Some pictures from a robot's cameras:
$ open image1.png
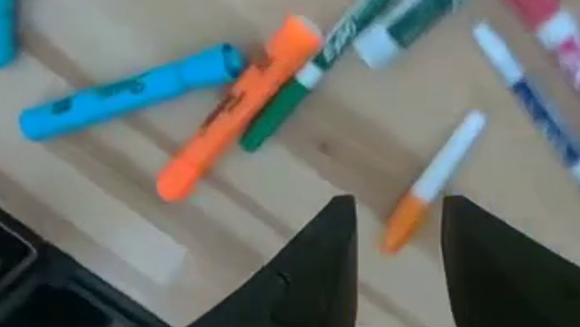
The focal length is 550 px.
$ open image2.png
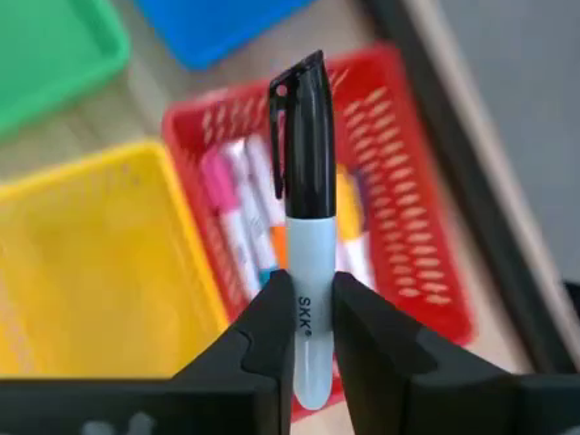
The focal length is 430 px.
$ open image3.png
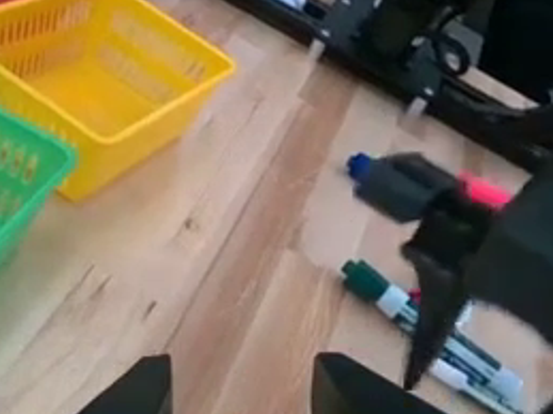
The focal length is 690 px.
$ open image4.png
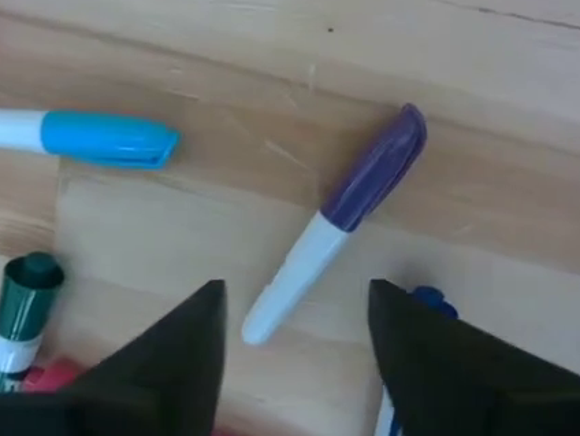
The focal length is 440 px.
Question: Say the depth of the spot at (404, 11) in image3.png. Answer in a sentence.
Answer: The photo places the spot at (404, 11) in image3.png at a depth of 65.0 centimeters.

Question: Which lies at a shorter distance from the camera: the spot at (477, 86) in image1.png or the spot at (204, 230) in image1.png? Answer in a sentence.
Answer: Out of the spot at (477, 86) in image1.png and the spot at (204, 230) in image1.png, closest to the camera is the spot at (477, 86) in image1.png.

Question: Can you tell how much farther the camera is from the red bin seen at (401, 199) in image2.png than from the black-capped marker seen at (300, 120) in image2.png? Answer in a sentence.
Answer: The depth of the red bin seen at (401, 199) in image2.png exceeds that of the black-capped marker seen at (300, 120) in image2.png by 14.0 centimeters.

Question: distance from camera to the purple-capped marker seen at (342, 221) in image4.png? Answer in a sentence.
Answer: Relative to the camera, the purple-capped marker seen at (342, 221) in image4.png sits at a depth of 12.9 centimeters.

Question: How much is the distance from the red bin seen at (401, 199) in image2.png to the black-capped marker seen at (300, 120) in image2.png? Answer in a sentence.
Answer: Taking depth into account, the red bin seen at (401, 199) in image2.png and the black-capped marker seen at (300, 120) in image2.png are 15.1 centimeters apart.

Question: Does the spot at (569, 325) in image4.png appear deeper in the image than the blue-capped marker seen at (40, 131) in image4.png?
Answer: yep

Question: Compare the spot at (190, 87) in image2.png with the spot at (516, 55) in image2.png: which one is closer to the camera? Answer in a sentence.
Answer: Checking the spot at (190, 87) in image2.png against the spot at (516, 55) in image2.png, the one with less depth is the spot at (190, 87) in image2.png.

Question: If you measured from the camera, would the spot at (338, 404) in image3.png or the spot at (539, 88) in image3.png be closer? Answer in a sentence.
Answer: Comparing how far the spot at (338, 404) in image3.png and the spot at (539, 88) in image3.png are from the camera, the nearer is the spot at (338, 404) in image3.png.

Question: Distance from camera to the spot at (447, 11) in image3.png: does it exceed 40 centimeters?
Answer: yep

